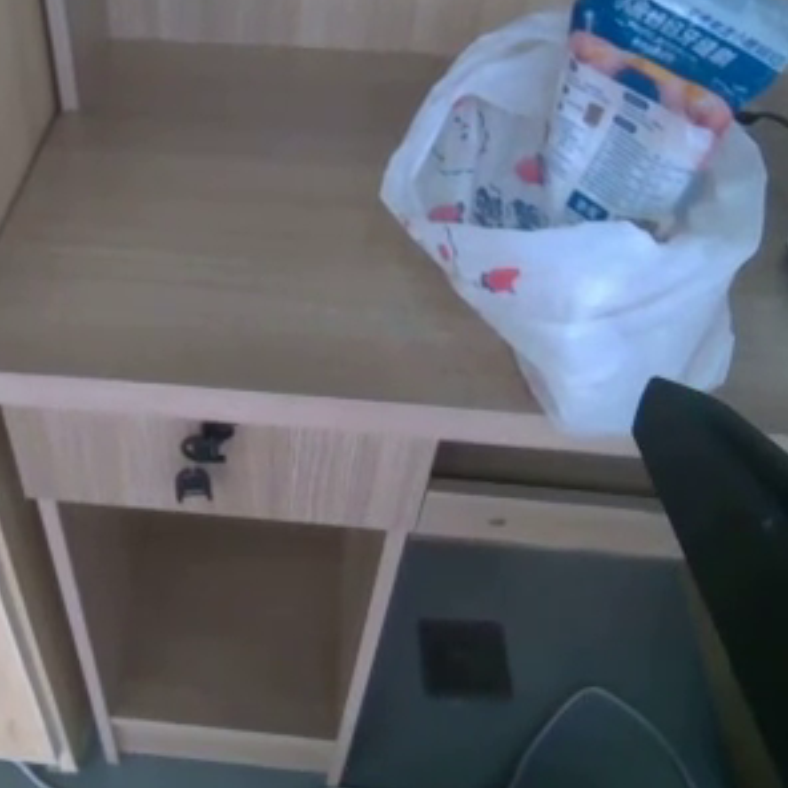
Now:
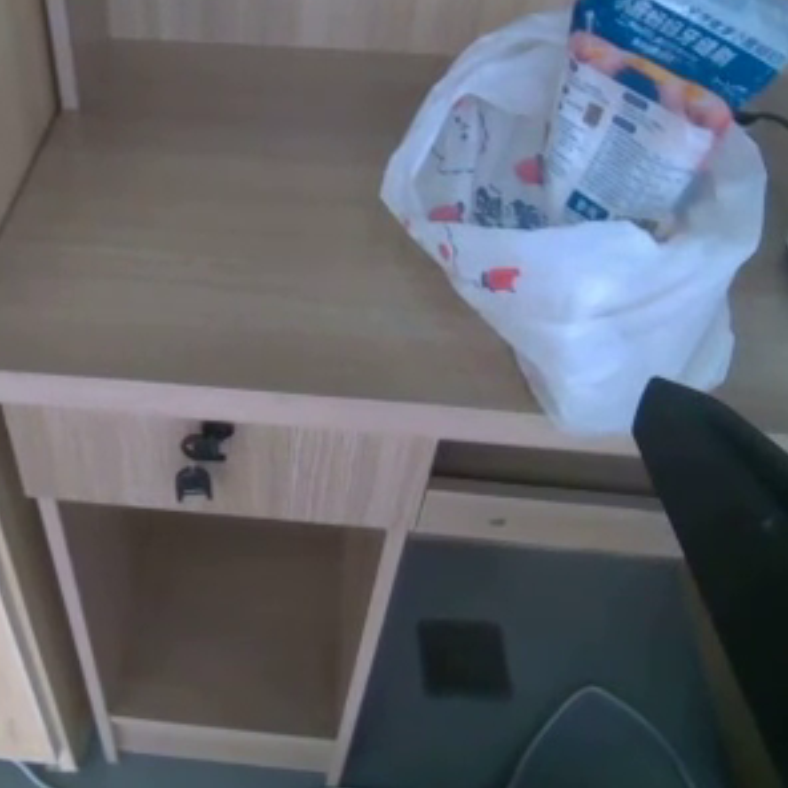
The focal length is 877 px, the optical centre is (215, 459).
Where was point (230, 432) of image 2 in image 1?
[230, 433]
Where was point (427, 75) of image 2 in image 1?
[426, 75]
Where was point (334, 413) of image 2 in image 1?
[333, 414]
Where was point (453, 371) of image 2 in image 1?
[453, 372]
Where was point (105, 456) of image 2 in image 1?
[104, 457]
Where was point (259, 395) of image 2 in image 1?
[259, 396]
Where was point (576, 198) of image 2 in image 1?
[576, 198]
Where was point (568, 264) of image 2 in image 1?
[568, 265]
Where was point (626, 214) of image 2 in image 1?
[627, 214]
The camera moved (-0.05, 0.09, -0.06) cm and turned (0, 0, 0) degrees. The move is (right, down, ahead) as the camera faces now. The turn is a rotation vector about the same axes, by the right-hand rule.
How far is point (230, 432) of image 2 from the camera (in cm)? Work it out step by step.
Match in image 1: (230, 433)
Lens distortion: small
With the camera's turn undone = (230, 433) rotated by (0, 0, 0) degrees = (230, 433)
Shift in y = 433 − 432 = 1 px, too small to triangulate
Depth ≈ 57.0 cm
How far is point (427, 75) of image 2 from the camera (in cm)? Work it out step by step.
Match in image 1: (426, 75)
Lens distortion: small
With the camera's turn undone = (426, 75) rotated by (0, 0, 0) degrees = (426, 75)
Shift in x = 426 − 427 = -1 px, too small to triangulate
Depth ≈ 78.5 cm
